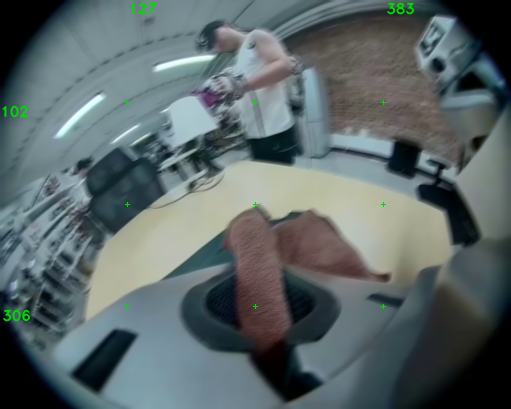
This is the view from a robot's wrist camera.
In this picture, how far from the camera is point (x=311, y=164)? Approx. 79.9 inches.
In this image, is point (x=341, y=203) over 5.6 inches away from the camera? Yes.
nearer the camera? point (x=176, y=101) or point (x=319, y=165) Point (x=176, y=101).
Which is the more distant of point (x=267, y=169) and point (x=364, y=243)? Point (x=267, y=169).
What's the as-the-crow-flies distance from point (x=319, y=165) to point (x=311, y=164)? Approx. 5.8 inches.
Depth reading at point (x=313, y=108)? Approx. 63.0 inches.
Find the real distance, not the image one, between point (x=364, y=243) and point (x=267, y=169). Approx. 15.2 inches.
